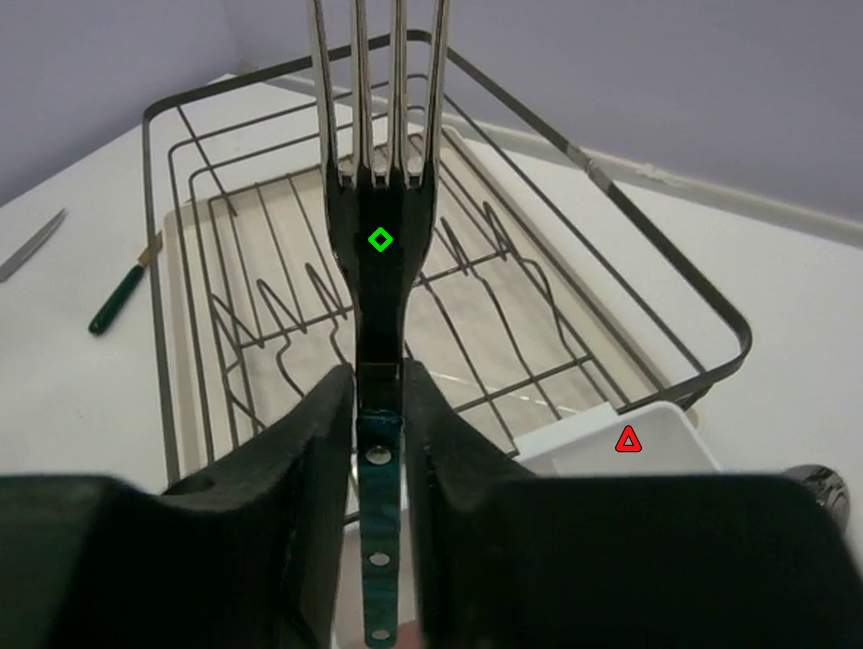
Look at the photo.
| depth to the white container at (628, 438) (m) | 0.222 |
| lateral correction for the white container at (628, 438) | right |
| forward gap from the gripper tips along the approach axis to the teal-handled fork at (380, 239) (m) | 0.009 |
